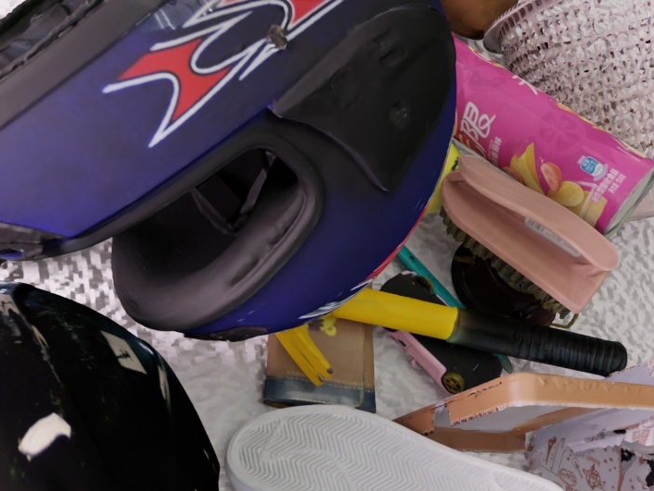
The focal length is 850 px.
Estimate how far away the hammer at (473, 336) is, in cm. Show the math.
Opposite edges: (287, 352), (622, 345)
Physical size across the line of sight ≈ 25.8 cm
Apparent size = √((622 − 287)² + (352 − 345)²) = 335 px
Depth = focal length × physical size / apparent size = 850 × 25.8 / 335 = 65.5 cm
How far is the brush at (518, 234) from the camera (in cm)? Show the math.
Opposite edges: (442, 185), (601, 285)
Physical size across the line of sight ≈ 14.5 cm
Apparent size = √((601 − 442)² + (285 − 185)²) = 188 px
Depth = focal length × physical size / apparent size = 850 × 14.5 / 188 = 65.6 cm
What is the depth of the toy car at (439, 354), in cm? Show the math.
Opposite edges: (385, 281), (478, 385)
Physical size across the line of sight ≈ 11.2 cm
Apparent size = √((478 − 385)² + (385 − 281)²) = 140 px
Depth = focal length × physical size / apparent size = 850 × 11.2 / 140 = 68.0 cm
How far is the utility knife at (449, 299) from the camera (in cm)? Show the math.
Opposite edges: (400, 252), (513, 367)
Physical size across the line of sight ≈ 13.5 cm
Apparent size = √((513 − 400)² + (367 − 252)²) = 161 px
Depth = focal length × physical size / apparent size = 850 × 13.5 / 161 = 71.3 cm
